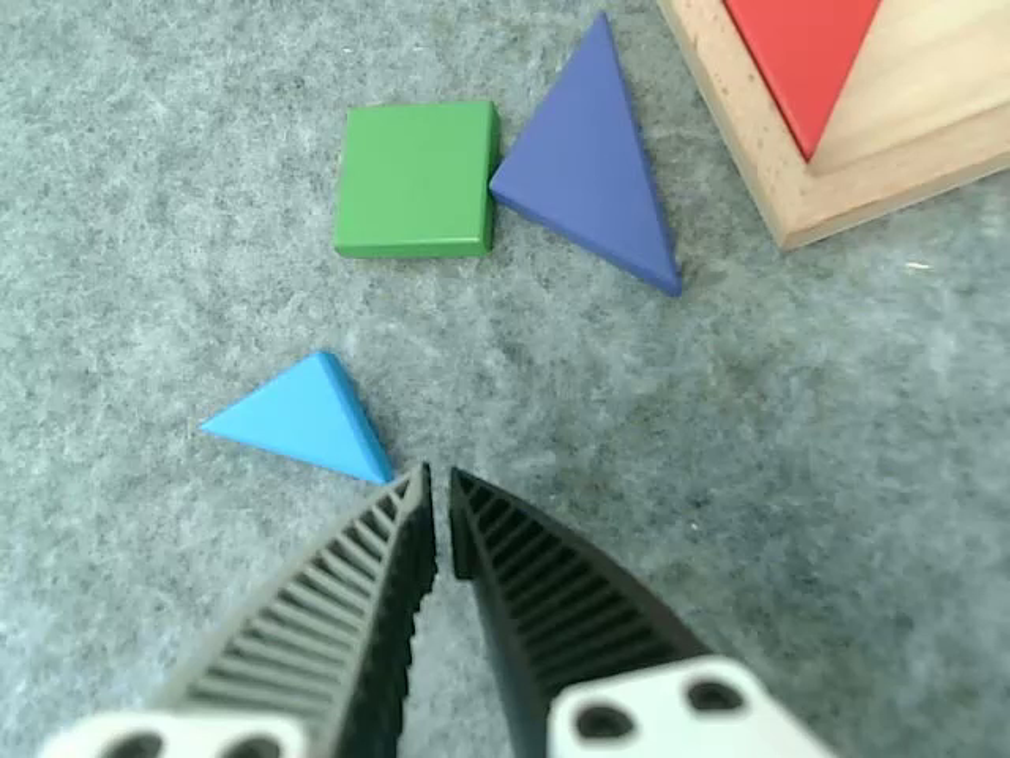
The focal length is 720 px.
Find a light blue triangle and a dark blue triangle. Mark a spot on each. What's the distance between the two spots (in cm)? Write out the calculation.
Light blue triangle: at (302, 417), depth ≈ 15.4 cm
Dark blue triangle: at (592, 158), depth ≈ 15.5 cm
Gap across the image ≈ 8.4 cm
Depth gap = 15.5 − 15.4 = 0.1 cm
Total distance = √(gap across the image² + depth gap²) = √(8.4² + 0.1²) = 8.4 cm
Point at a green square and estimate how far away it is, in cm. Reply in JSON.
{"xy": [418, 177], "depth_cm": 16.1}
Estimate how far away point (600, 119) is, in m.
0.157
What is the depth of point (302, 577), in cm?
10.0
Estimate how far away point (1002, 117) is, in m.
0.140
